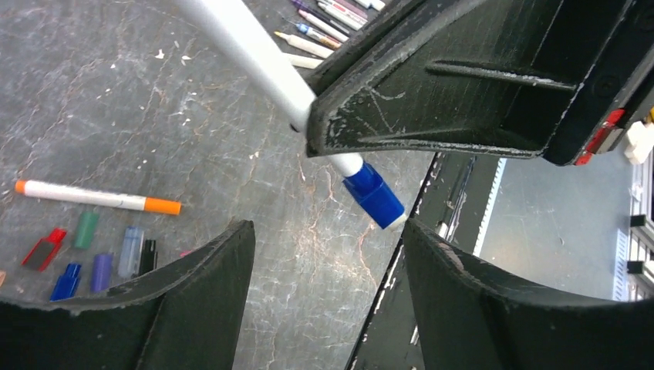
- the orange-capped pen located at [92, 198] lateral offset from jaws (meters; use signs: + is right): -0.21
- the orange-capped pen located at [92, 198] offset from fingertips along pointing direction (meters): 0.10
